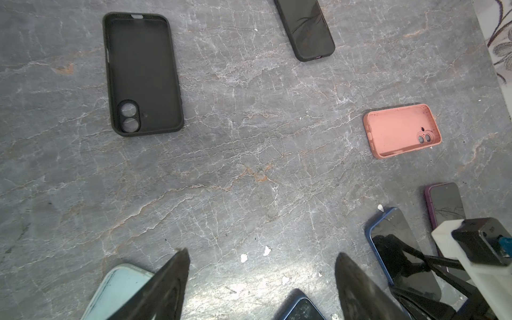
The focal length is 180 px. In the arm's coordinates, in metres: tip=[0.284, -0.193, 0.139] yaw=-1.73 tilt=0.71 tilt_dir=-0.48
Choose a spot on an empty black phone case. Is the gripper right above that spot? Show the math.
Empty black phone case: pixel (143, 75)
Where the gripper would land: (231, 224)
Offset right in the image: about -0.115 m
Offset up in the image: about 0.171 m
Image right, in the arm's axes = (cos(yaw), sin(yaw)) = (cos(-1.73), sin(-1.73)) = (-0.159, -0.987)
Image up, in the arm's axes = (-sin(yaw), cos(yaw)) = (0.987, -0.159)
Move = offset right * image right + offset up * image up = -0.115 * (-0.159, -0.987) + 0.171 * (0.987, -0.159) = (0.187, 0.086) m
New position = tip + move = (0.284, -0.193) + (0.187, 0.086) = (0.471, -0.107) m
Distance to move = sqrt(0.187^2 + 0.086^2) = 0.206 m
Lined up (within 0.02 m)? 0.206 >= 0.02, so no
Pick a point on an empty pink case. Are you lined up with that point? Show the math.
Empty pink case: pixel (401, 130)
Where the gripper would land: (231, 224)
Offset right in the image: about 0.292 m
Offset up in the image: about 0.138 m
Image right, in the arm's axes = (cos(yaw), sin(yaw)) = (cos(-1.73), sin(-1.73)) = (-0.159, -0.987)
Image up, in the arm's axes = (-sin(yaw), cos(yaw)) = (0.987, -0.159)
Move = offset right * image right + offset up * image up = 0.292 * (-0.159, -0.987) + 0.138 * (0.987, -0.159) = (0.090, -0.310) m
New position = tip + move = (0.284, -0.193) + (0.090, -0.310) = (0.374, -0.503) m
Distance to move = sqrt(0.090^2 + (-0.310)^2) = 0.323 m
Lined up (within 0.02 m)? 0.323 >= 0.02, so no
